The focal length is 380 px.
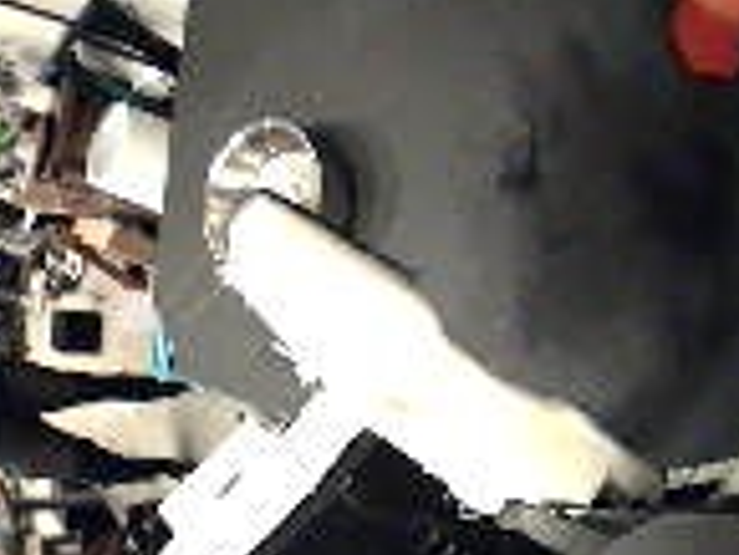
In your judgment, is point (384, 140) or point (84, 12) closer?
point (384, 140)

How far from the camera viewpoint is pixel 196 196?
61.5 centimetres

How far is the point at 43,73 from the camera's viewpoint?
3.210ft

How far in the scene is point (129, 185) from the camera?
39.95 inches

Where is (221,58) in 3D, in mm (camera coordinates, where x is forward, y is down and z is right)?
(615, -400, -250)

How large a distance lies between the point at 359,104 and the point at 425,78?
88 millimetres

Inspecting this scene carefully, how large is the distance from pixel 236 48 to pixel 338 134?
1.018ft

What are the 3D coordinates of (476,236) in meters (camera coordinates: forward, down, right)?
(0.395, -0.035, 0.102)

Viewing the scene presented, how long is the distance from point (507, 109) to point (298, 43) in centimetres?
33.1

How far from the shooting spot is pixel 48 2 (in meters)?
0.659

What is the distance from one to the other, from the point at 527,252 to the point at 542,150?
9.2 centimetres

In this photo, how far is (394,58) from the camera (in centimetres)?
44.2

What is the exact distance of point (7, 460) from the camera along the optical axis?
1.037 metres

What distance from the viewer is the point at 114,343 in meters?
2.327

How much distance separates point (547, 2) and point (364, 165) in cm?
27.0

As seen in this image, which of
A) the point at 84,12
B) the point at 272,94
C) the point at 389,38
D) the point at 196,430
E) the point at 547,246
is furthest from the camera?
the point at 196,430

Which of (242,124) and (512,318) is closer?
(512,318)

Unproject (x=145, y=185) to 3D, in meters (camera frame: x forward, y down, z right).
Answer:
(1.041, -0.260, -0.665)

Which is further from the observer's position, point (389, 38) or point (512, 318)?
point (389, 38)

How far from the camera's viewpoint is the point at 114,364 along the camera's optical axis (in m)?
2.305

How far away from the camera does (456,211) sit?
1.331ft

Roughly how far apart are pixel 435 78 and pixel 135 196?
1.033 m

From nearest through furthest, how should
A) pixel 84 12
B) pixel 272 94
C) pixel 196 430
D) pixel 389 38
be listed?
1. pixel 389 38
2. pixel 272 94
3. pixel 84 12
4. pixel 196 430
